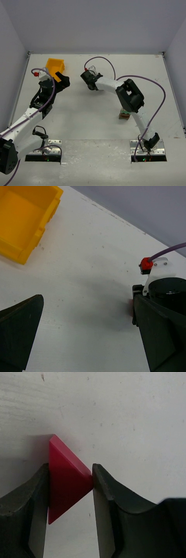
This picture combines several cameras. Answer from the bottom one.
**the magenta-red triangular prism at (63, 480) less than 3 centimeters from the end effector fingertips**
yes

